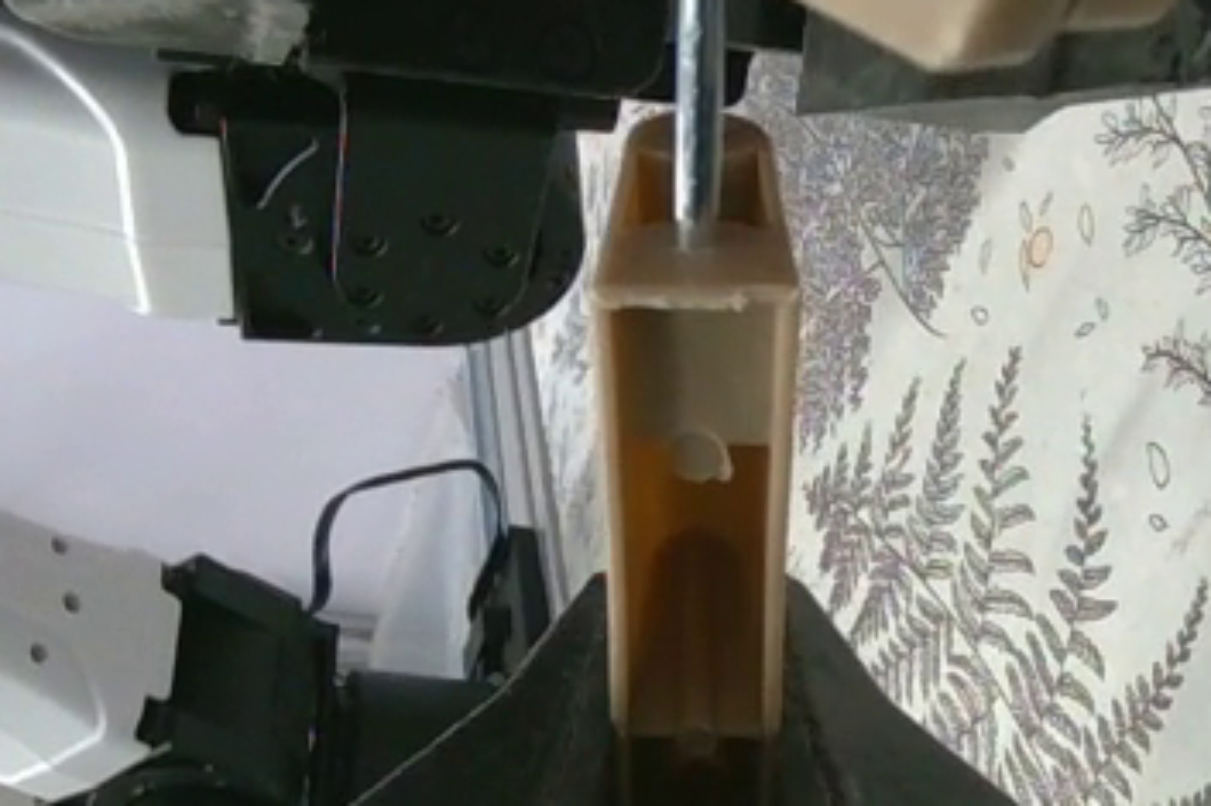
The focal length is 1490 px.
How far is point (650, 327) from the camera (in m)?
0.089
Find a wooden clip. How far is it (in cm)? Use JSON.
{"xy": [698, 303], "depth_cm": 8.7}
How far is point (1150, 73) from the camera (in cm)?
8.9
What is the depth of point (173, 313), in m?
0.279
